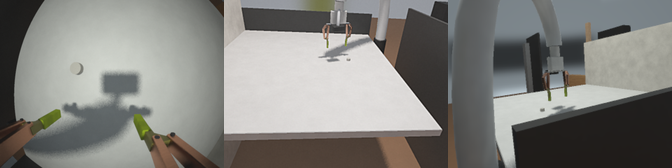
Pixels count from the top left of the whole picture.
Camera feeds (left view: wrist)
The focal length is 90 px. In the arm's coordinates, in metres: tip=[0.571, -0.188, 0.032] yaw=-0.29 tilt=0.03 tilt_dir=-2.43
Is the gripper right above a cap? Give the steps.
Cap: pixel (76, 68)
Where the gripper would land: (101, 104)
Offset right in the image ≈ -0.042 m
Offset up in the image ≈ 0.066 m
Image right, in the arm's axes = (cos(yaw), sin(yaw)) = (cos(-0.29), sin(-0.29)) = (0.958, -0.286)
Image up, in the arm's axes = (-sin(yaw), cos(yaw)) = (0.286, 0.958)
Move = offset right × image right + offset up × image up = -0.042 × (0.958, -0.286) + 0.066 × (0.286, 0.958) = (-0.021, 0.075) m
Goal = tip + move = (0.571, -0.188) + (-0.021, 0.075) = (0.550, -0.113) m
Distance to move = √((-0.021)² + 0.075²) = 0.078 m
Lined up (within 0.02 m)? 0.078 ≥ 0.02, so no
